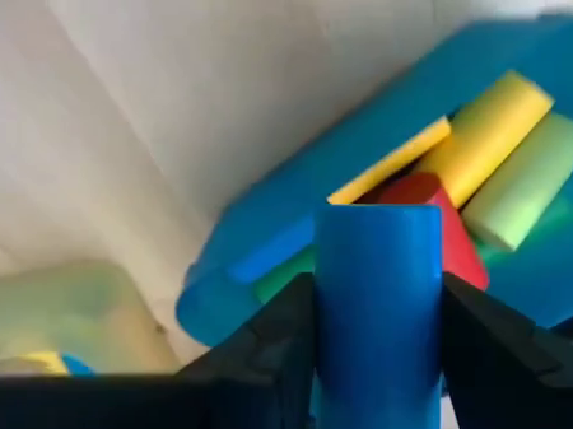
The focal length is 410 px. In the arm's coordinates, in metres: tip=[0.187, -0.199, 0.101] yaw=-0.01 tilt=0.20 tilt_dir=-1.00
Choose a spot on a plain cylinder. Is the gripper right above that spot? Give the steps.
Plain cylinder: pixel (378, 243)
Spot straight below the gripper: (370, 299)
Gap right in the picture ≈ -0.002 m
Gap up in the picture ≈ 0.027 m
Picture right, in the arm's axes = (cos(yaw), sin(yaw)) = (cos(-0.01), sin(-0.01)) = (1.000, -0.010)
Picture up, in the arm's axes = (-sin(yaw), cos(yaw)) = (0.010, 1.000)
Move = gap right * picture right + gap up * picture up = -0.002 * (1.000, -0.010) + 0.027 * (0.010, 1.000) = (-0.002, 0.027) m
Target = tip + move = (0.187, -0.199) + (-0.002, 0.027) = (0.185, -0.172) m
Length of the move = sqrt((-0.002)^2 + 0.027^2) = 0.027 m
Lined up (within 0.02 m)? 0.027 >= 0.02, so no
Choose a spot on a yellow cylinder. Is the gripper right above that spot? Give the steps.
Yellow cylinder: pixel (503, 210)
Spot straight below the gripper: (370, 299)
Gap right in the picture ≈ 0.073 m
Gap up in the picture ≈ -0.012 m (measured in the arm's xy plane; from this camera angle, the point appears above the landing spot)
Picture right, in the arm's axes = (cos(yaw), sin(yaw)) = (cos(-0.01), sin(-0.01)) = (1.000, -0.010)
Picture up, in the arm's axes = (-sin(yaw), cos(yaw)) = (0.010, 1.000)
Move = gap right * picture right + gap up * picture up = 0.073 * (1.000, -0.010) + (-0.012) * (0.010, 1.000) = (0.073, -0.013) m
Target = tip + move = (0.187, -0.199) + (0.073, -0.013) = (0.260, -0.212) m
Length of the move = sqrt(0.073^2 + (-0.013)^2) = 0.074 m
Lined up (within 0.02 m)? 0.074 >= 0.02, so no
